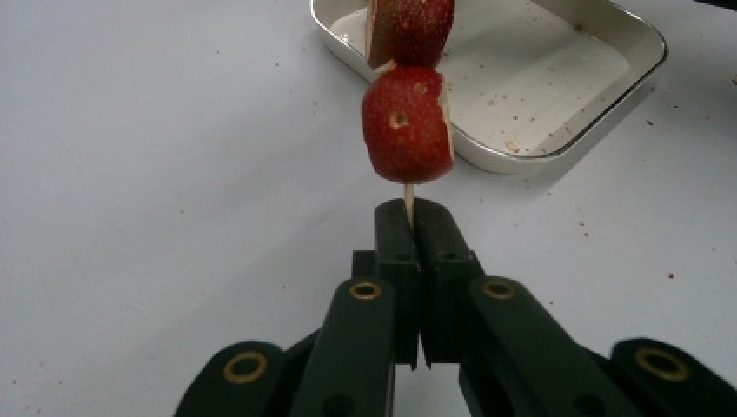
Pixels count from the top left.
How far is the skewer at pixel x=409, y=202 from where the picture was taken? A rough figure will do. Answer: Roughly 10 centimetres.
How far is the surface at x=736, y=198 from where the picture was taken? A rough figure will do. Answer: Roughly 17 centimetres.
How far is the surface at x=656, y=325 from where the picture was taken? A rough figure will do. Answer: Roughly 13 centimetres.
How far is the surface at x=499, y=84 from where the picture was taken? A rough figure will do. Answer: Roughly 19 centimetres.
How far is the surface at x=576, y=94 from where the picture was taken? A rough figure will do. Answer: Roughly 19 centimetres.
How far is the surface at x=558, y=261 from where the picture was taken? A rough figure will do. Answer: Roughly 14 centimetres.
